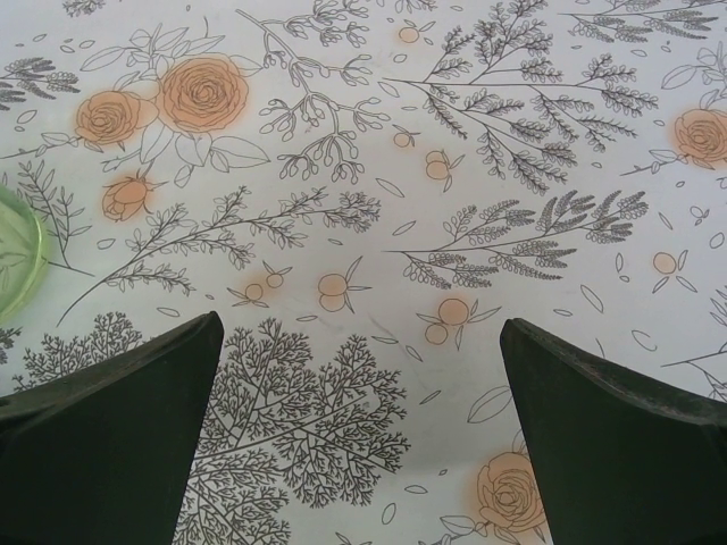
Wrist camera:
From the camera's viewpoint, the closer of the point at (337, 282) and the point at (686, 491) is the point at (686, 491).
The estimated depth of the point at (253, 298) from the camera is 172 millimetres.
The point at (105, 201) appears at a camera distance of 181 millimetres.
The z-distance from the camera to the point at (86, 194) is 181 millimetres.
